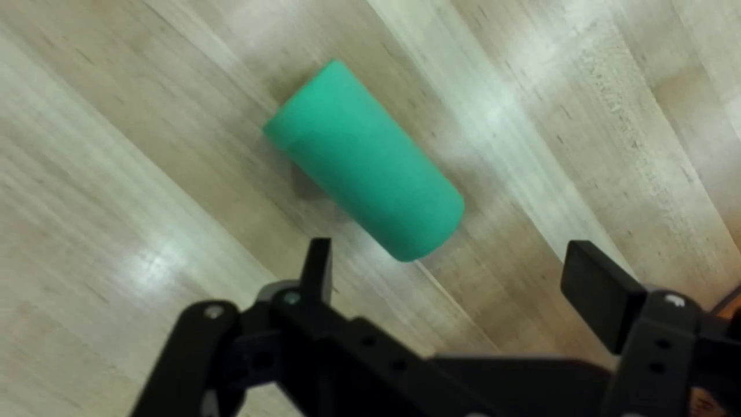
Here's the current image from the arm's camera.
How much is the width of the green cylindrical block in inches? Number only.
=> 1.4
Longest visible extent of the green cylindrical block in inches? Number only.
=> 3.0
